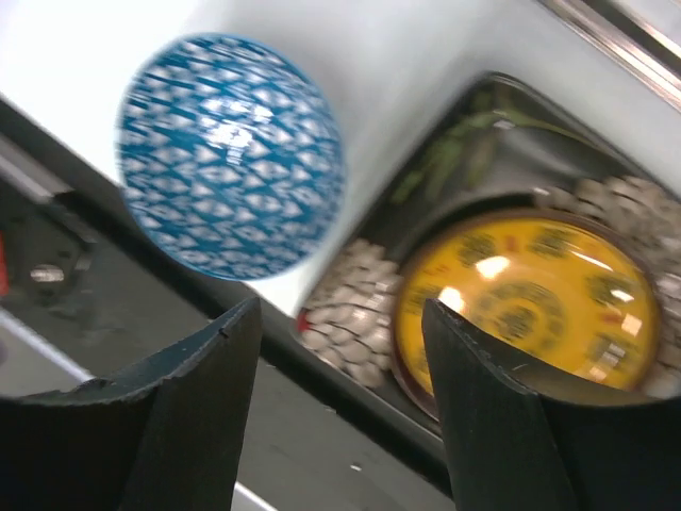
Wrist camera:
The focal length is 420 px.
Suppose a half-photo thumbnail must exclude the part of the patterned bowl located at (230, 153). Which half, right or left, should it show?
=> right
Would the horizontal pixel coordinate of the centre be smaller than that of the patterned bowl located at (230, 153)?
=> no
